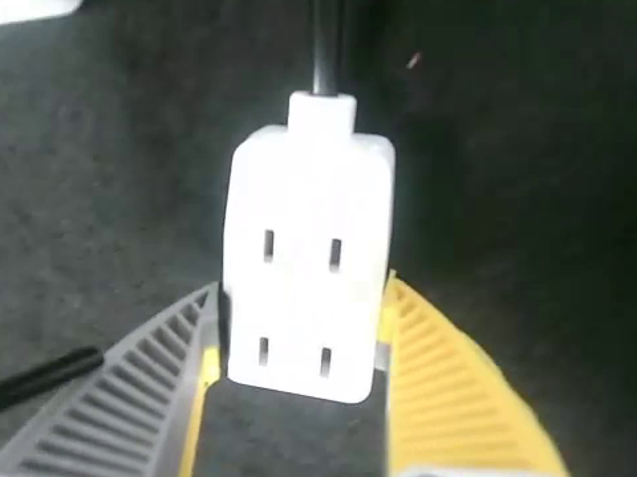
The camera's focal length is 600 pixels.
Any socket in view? yes
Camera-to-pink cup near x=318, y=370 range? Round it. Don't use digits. no pink cup in this image
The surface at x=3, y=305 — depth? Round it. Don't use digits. five inches
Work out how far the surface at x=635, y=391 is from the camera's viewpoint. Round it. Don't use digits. five inches
